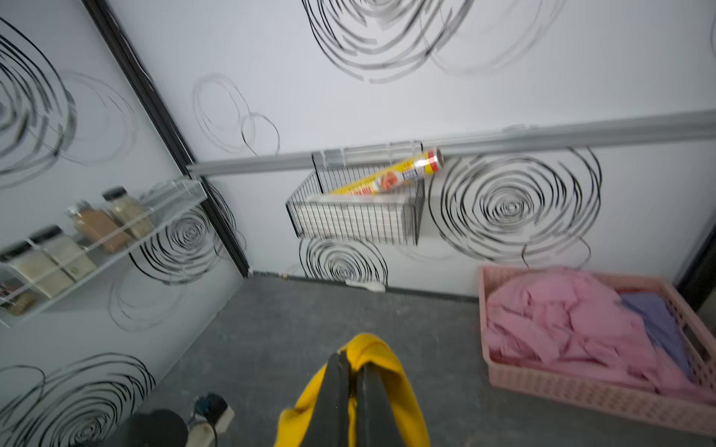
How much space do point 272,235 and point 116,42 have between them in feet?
2.027

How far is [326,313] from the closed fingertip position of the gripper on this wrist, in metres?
0.675

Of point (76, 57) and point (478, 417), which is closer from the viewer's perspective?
point (478, 417)

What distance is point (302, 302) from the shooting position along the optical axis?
31.30 inches

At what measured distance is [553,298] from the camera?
477 millimetres

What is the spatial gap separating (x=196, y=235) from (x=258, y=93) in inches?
20.38

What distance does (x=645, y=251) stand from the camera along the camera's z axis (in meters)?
0.496

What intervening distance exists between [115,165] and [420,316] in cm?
87.4

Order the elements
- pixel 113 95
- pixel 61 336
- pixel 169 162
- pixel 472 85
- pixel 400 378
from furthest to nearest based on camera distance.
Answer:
1. pixel 169 162
2. pixel 113 95
3. pixel 61 336
4. pixel 472 85
5. pixel 400 378

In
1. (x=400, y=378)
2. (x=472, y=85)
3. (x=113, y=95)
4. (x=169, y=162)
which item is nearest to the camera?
(x=400, y=378)

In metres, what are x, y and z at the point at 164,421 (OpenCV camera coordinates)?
(-0.217, 0.215, 0.290)

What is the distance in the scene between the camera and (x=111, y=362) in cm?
64.4

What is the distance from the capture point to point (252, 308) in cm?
82.3

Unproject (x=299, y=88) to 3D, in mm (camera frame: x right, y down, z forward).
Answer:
(-116, -284, 567)

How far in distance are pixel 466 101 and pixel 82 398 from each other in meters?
1.052

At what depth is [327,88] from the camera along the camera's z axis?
1.787ft

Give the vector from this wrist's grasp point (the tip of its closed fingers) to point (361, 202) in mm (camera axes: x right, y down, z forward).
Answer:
(19, -86, 364)

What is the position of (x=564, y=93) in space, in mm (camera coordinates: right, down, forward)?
(352, -200, 413)

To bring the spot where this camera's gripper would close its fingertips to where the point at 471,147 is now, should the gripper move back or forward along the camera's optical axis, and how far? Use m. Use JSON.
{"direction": "forward", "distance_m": 0.400}

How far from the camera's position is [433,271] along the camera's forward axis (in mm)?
712

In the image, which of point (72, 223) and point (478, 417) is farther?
point (72, 223)

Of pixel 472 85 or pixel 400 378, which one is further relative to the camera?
pixel 472 85

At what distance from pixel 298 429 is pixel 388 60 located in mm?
534

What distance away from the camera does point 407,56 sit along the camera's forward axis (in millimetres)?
463

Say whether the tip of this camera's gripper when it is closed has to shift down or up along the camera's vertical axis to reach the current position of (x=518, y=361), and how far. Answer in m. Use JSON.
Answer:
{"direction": "down", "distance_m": 0.192}

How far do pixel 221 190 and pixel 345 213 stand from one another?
55.9cm

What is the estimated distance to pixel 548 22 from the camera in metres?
0.376
